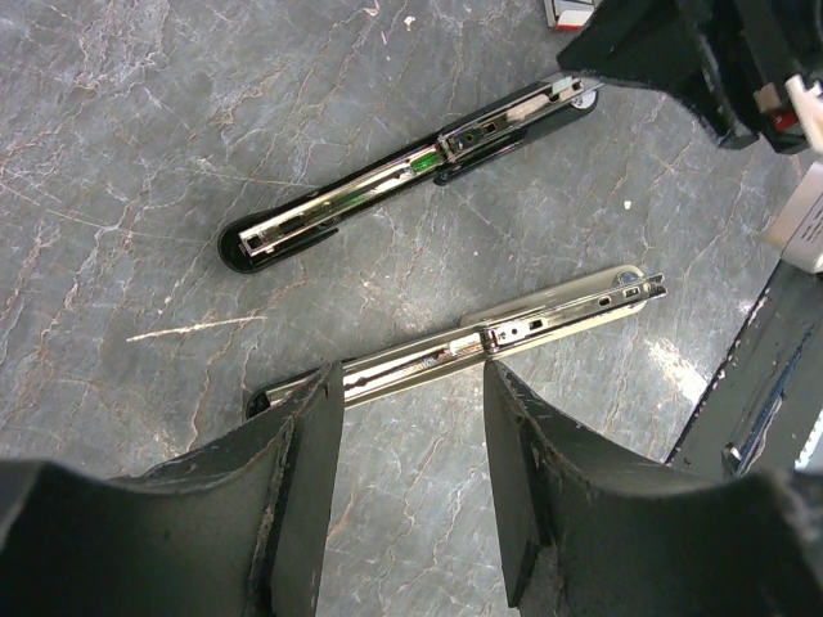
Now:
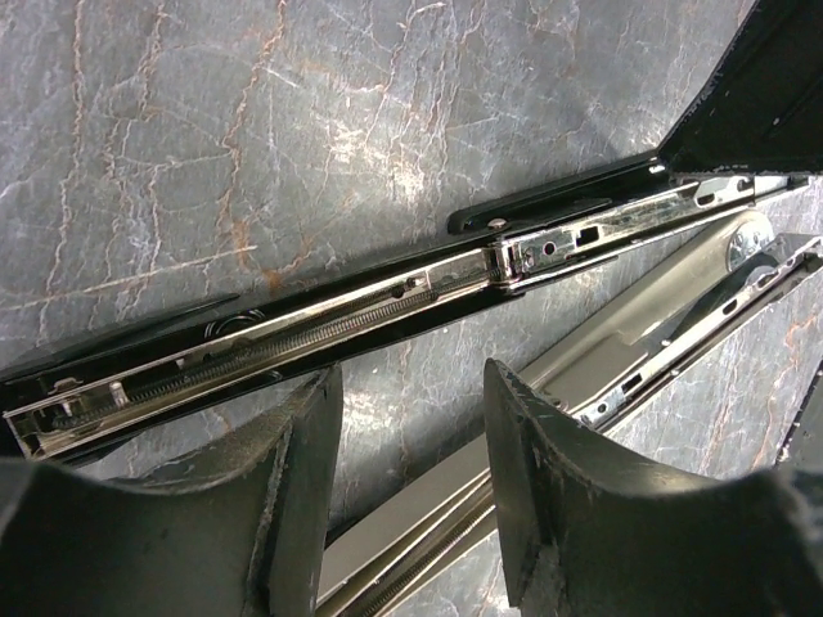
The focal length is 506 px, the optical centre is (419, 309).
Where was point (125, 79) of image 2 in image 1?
[315, 104]
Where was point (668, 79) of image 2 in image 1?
[581, 182]
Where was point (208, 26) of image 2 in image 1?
[355, 94]
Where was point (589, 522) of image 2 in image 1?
on the gripper
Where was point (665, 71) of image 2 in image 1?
[580, 178]
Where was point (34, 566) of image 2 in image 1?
on the gripper
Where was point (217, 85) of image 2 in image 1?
[351, 117]
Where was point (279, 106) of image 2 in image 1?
[375, 133]
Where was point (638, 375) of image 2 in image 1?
[539, 321]
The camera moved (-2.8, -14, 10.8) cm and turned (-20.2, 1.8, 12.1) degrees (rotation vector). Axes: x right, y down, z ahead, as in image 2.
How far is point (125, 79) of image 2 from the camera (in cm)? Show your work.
Match in image 1: (315, 104)
Lens distortion: small
Corrected for the turn = (315, 104) rotated by (20.2, -1.8, -12.1) degrees = (198, -114)
Shift in y = -114 − 79 = -193 px
Pixels from centre = -114 − 309 = -423 px
Depth = (focal length × move down − pixels from centre × move ahead) / shift = (506 × (-14) − (-423) × 10.8) / (-193) = (-7084 − (-4568.4)) / (-193) = -2515.6 / (-193) = 13.0 cm
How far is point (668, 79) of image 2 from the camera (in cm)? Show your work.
Match in image 1: (581, 182)
Lens distortion: small
Corrected for the turn = (581, 182) rotated by (20.2, -1.8, -12.1) degrees = (536, -70)
Shift in y = -70 − 79 = -149 px
Pixels from centre = -70 − 309 = -379 px
Depth = (focal length × move down − pixels from centre × move ahead) / shift = (506 × (-14) − (-379) × 10.8) / (-149) = (-7084 − (-4093.2)) / (-149) = -2990.8 / (-149) = 20.1 cm
